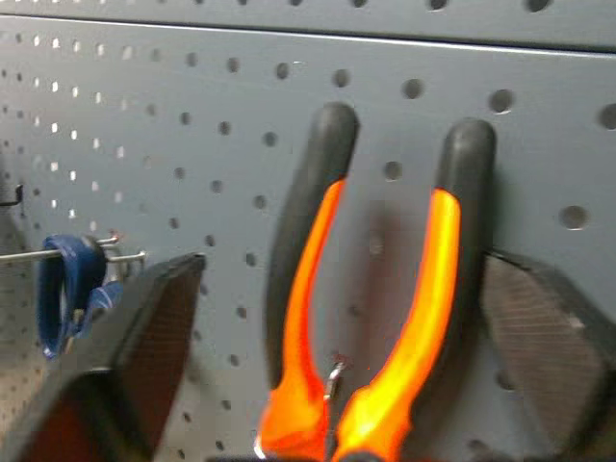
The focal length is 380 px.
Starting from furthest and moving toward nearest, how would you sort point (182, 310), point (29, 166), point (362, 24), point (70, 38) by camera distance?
1. point (29, 166)
2. point (70, 38)
3. point (362, 24)
4. point (182, 310)

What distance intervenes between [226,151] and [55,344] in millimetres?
151

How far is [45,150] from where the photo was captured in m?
0.224

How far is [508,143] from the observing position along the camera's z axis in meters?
0.097

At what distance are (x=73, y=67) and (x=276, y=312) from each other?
0.599 feet

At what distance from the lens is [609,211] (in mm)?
89

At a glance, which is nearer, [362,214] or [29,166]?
[362,214]

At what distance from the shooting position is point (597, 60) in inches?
3.37

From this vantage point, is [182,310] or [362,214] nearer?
[182,310]

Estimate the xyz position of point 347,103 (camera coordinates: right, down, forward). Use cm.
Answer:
(1.4, -4.0, 11.8)

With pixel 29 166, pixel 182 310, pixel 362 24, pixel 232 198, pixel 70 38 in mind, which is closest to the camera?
pixel 182 310

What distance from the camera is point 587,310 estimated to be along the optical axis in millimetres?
69

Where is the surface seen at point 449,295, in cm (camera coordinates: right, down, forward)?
(3.4, 1.5, 8.7)

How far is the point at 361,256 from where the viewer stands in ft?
0.399

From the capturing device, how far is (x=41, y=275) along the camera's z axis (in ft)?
0.622

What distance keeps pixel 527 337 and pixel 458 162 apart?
0.042 metres

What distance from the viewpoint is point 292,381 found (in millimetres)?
105

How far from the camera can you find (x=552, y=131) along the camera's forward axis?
0.301ft

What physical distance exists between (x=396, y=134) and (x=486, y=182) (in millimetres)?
30

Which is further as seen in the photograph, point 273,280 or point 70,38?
point 70,38

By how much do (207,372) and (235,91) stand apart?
12.1 cm

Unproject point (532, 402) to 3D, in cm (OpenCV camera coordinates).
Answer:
(4.7, 3.5, 7.7)
